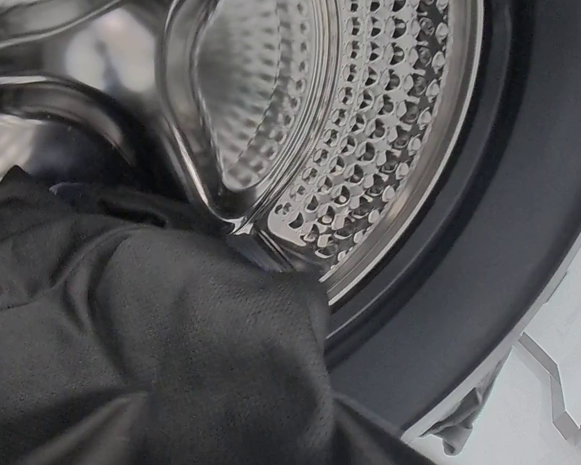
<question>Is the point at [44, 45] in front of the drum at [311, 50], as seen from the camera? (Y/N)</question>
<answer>Y</answer>
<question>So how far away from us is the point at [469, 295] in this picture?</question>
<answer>11.9 centimeters</answer>
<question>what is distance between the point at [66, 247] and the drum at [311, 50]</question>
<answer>32.1 centimeters</answer>
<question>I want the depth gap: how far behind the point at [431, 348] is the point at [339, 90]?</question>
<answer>19.7 centimeters</answer>
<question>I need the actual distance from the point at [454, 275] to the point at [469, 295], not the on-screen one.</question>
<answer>1.2 centimeters</answer>
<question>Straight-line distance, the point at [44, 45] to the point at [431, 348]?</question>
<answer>32.4 centimeters</answer>
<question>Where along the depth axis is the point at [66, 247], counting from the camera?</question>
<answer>11.2 centimeters</answer>
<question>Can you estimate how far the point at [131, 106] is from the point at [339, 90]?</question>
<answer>23.0 centimeters</answer>
